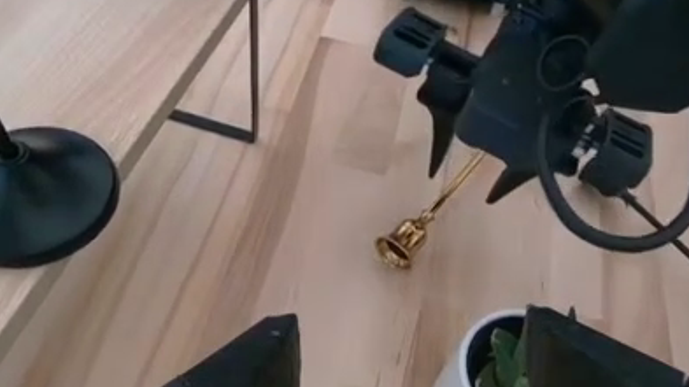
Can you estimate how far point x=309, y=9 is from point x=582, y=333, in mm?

536

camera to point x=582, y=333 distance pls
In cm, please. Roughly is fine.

9

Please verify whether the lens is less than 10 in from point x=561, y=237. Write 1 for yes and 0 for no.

0

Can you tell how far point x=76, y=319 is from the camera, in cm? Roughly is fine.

36

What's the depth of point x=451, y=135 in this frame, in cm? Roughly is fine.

38

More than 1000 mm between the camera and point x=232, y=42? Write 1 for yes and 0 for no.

0

